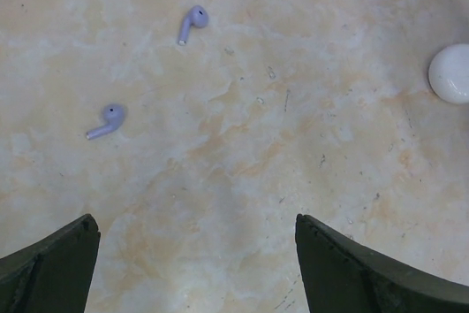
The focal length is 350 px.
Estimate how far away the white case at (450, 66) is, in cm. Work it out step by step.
True size ≈ 4.7 cm
Edges: (450, 45), (450, 103)
Size in the image = 103 − 45 = 58 px
Depth = focal length × true size / size in the image = 350 × 4.7 / 58 = 28.4 cm
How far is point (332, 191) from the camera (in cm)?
27.4
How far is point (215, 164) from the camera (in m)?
0.266
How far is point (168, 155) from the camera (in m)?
0.263
